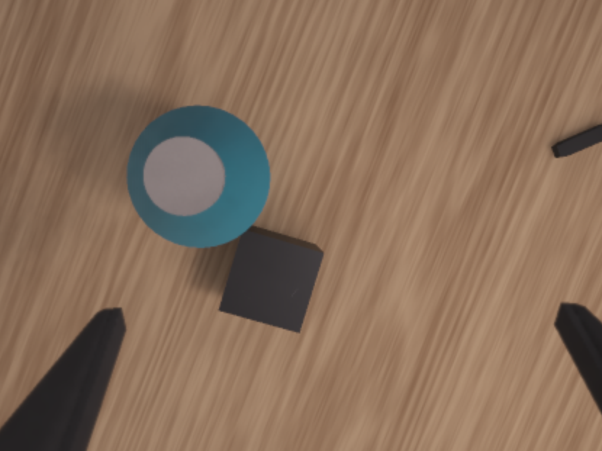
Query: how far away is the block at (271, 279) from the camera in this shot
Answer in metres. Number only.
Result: 0.376
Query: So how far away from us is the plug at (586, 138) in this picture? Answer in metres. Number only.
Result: 0.429
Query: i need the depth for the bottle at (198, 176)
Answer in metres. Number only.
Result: 0.225
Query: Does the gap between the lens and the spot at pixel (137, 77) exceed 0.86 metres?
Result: No.
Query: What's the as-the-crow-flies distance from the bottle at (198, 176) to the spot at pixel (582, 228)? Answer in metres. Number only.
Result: 0.336
